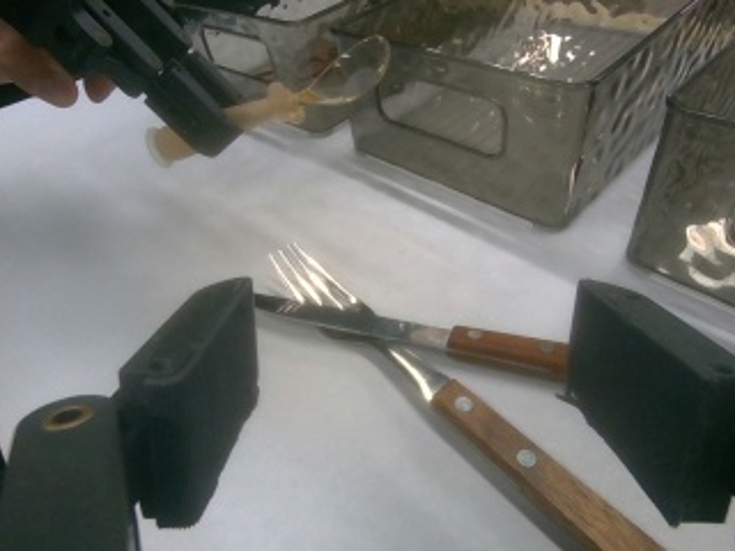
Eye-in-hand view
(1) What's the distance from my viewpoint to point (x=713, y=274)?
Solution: 199 mm.
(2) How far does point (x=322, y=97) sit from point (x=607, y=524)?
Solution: 225 mm.
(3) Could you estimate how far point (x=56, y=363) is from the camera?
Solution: 230 mm.
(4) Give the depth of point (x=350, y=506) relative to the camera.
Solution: 167 mm.
